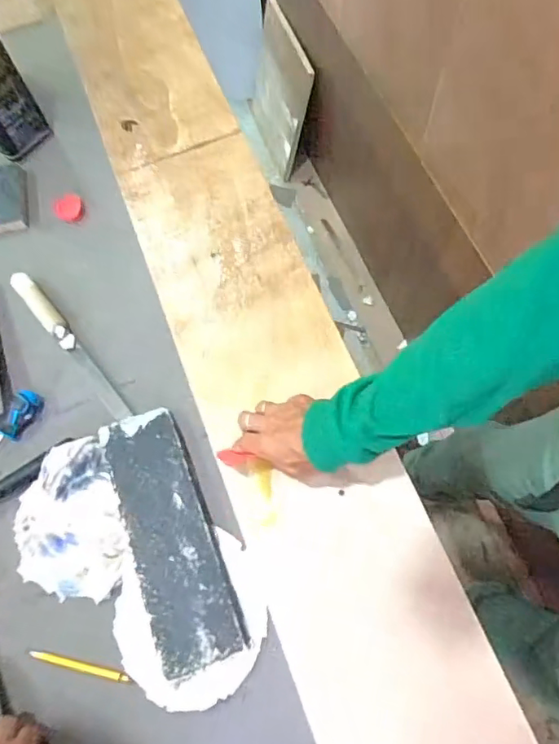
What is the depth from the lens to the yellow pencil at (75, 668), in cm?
61.2
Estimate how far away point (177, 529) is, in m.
0.62
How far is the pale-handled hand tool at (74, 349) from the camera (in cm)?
74.5
